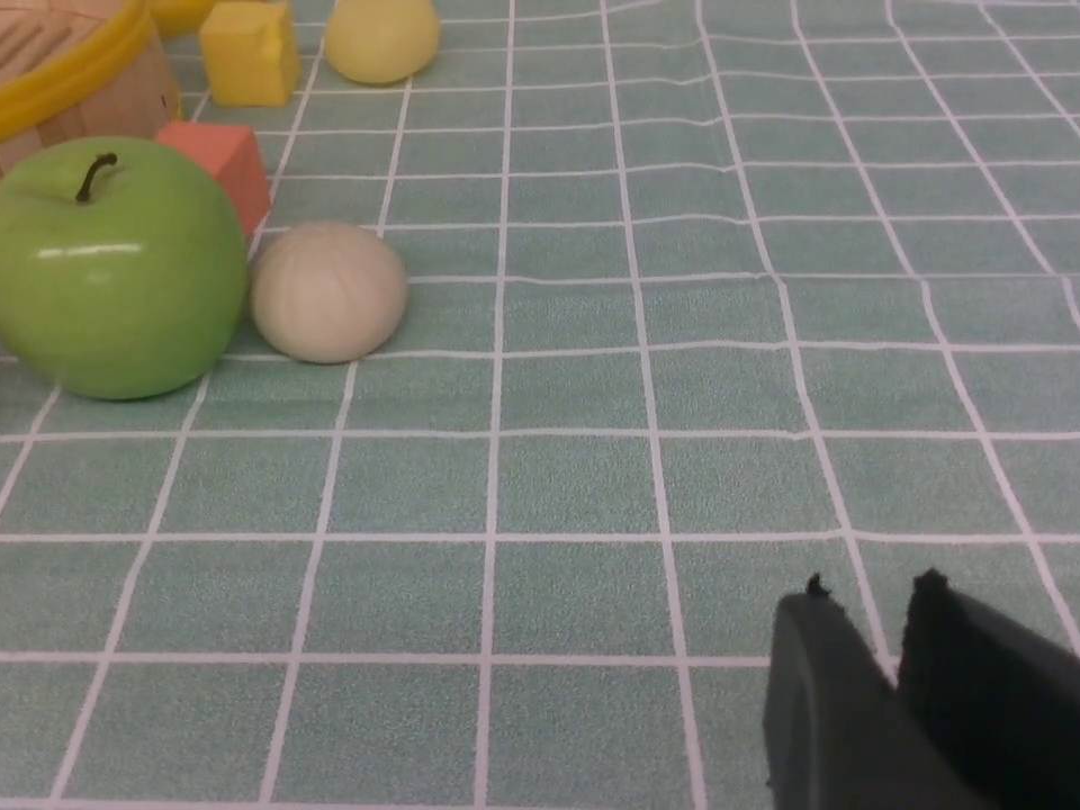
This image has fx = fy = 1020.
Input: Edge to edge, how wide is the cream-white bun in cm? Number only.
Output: 5
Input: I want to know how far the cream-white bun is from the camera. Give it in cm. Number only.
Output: 33
